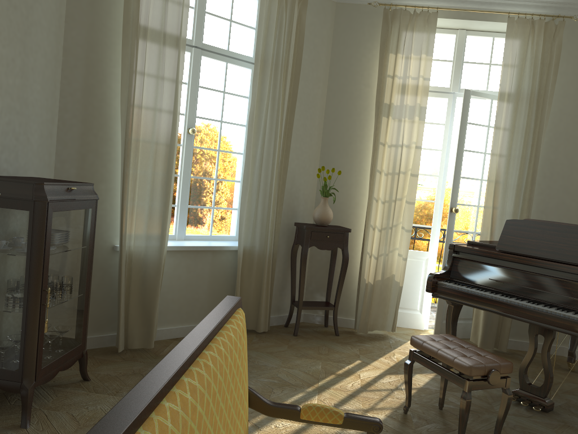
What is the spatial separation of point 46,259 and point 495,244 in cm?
340

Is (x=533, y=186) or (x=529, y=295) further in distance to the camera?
(x=533, y=186)

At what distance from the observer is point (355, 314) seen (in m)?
5.40

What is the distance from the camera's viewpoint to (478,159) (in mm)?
5437

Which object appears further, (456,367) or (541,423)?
(541,423)

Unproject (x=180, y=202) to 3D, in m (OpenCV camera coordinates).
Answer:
(-1.04, -0.14, 4.80)

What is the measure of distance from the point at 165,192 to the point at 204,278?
1.02 meters

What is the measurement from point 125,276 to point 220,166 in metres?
1.54

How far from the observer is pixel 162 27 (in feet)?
13.2

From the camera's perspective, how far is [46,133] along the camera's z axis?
3.65 meters

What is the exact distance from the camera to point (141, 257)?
4.14 metres

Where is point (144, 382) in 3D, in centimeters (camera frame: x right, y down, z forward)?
(-29, 34, 102)

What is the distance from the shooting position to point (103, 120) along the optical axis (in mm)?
3982

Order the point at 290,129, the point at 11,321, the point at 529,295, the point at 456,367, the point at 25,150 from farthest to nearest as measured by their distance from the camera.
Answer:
the point at 290,129 > the point at 529,295 > the point at 25,150 > the point at 456,367 > the point at 11,321

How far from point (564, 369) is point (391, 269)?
74.4 inches

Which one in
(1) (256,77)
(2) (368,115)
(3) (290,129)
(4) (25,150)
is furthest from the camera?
(2) (368,115)

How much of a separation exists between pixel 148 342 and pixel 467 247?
9.01 feet

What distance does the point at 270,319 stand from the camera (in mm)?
5282

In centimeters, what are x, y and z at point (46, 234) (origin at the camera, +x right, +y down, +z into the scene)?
(-137, 10, 282)

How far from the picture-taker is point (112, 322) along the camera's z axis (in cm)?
422

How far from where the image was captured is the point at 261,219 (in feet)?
16.0

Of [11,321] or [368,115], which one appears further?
[368,115]

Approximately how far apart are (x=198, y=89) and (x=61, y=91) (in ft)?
4.47
